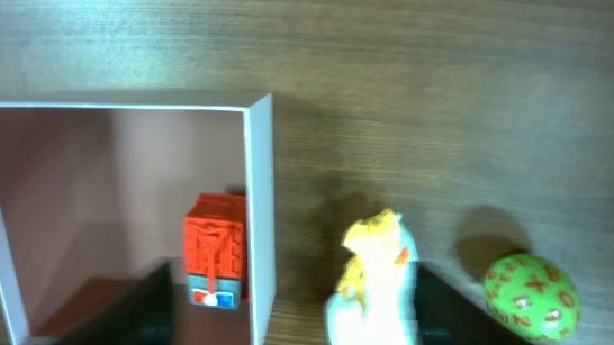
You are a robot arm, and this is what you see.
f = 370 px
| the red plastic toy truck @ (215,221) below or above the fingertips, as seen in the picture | above |
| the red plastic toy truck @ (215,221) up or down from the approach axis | down |
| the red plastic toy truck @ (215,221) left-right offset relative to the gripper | left: 0.06 m |
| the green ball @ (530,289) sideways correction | right: 0.17 m |
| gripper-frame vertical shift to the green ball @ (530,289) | down: 0.14 m |
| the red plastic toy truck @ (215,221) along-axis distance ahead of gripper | 0.14 m |
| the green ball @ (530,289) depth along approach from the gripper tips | 0.13 m |
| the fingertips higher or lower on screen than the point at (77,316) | higher |
